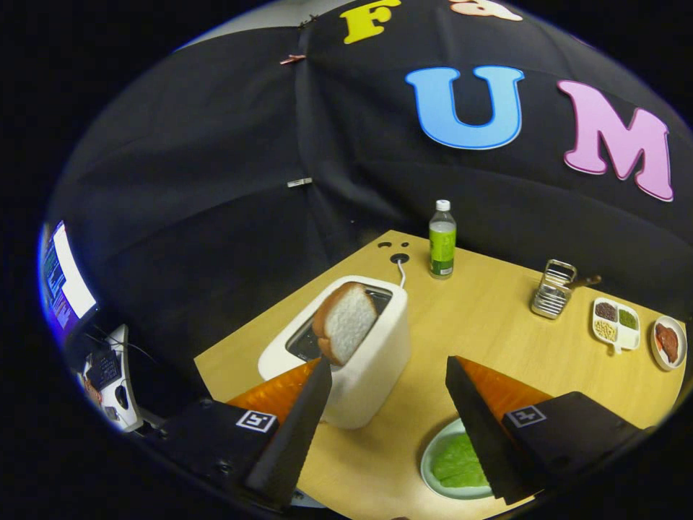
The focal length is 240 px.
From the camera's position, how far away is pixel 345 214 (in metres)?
0.956

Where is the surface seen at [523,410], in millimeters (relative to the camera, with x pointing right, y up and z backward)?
(64, -67, -52)

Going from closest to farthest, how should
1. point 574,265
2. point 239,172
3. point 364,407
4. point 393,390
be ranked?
1. point 364,407
2. point 393,390
3. point 574,265
4. point 239,172

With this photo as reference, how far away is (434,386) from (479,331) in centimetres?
16.2

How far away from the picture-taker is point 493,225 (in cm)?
58.2

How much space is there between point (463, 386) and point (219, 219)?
82.9 centimetres

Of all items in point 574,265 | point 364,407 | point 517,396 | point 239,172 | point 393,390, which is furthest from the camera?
point 239,172

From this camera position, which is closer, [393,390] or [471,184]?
[393,390]

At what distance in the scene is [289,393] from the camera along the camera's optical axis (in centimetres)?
9.7

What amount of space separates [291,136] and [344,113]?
220 mm

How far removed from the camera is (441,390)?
0.295 metres

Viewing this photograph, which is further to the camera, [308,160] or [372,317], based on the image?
[308,160]

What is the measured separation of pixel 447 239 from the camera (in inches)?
19.46

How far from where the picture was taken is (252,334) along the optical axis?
512 mm

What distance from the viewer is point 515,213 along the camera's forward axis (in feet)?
1.688

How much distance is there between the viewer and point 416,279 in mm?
580

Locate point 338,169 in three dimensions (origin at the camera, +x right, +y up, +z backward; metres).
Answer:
(-0.042, 0.398, -0.853)

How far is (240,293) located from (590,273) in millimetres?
1164

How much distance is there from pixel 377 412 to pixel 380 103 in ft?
3.010

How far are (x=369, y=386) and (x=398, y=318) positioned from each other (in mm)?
97

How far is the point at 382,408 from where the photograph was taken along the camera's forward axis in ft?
0.958

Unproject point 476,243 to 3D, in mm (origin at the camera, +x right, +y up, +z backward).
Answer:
(397, 62, -649)
